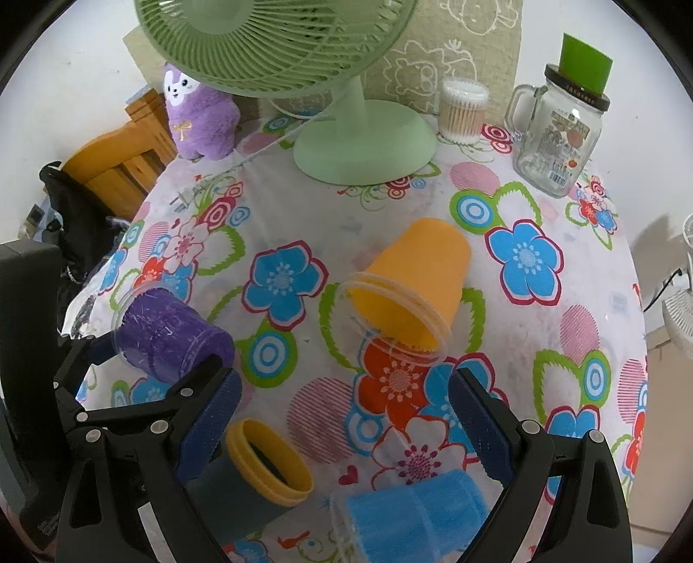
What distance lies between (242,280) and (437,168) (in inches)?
9.24

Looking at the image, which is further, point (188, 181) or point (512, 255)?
point (188, 181)

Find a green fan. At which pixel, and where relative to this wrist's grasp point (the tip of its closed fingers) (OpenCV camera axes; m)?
(364,143), offset (0.021, -0.204, 0.130)

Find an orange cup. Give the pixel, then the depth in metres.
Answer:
(412, 286), 0.133 metres

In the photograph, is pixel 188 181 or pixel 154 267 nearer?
pixel 154 267

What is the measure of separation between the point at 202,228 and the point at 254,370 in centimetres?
18.6

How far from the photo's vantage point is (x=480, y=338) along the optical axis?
0.183 metres

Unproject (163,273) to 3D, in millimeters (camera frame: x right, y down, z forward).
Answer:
(-213, -27, 262)

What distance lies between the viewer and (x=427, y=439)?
161mm

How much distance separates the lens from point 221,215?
0.279 meters

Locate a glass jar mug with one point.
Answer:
(559, 130)

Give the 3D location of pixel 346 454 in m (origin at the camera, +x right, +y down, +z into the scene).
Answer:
(0.001, 0.112, 0.166)

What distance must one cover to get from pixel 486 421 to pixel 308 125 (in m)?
0.351

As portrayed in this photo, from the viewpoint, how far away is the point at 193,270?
253 millimetres

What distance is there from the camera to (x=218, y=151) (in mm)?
323

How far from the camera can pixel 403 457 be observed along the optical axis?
159 millimetres

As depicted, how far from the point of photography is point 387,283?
0.134 m

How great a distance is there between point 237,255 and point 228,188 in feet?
0.384

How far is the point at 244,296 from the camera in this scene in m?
0.230

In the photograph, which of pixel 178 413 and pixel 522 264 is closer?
pixel 178 413

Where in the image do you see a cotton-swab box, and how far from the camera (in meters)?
(461, 108), 0.225 meters

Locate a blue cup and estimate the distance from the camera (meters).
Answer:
[416, 516], 0.099 meters
